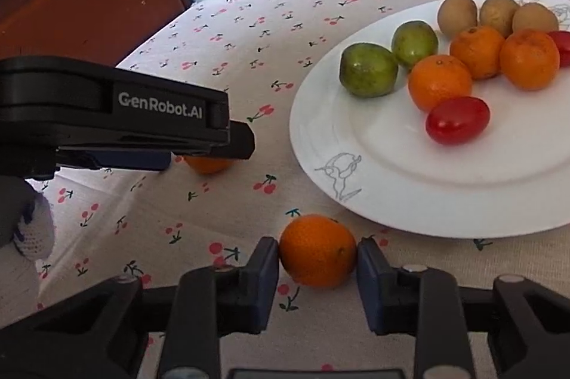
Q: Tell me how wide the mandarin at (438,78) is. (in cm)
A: 3.1 cm
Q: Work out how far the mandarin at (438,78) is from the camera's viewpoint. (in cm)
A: 20.3 cm
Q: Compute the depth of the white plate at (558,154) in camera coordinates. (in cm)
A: 17.1 cm
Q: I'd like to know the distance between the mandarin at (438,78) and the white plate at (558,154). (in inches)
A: 2.6 in
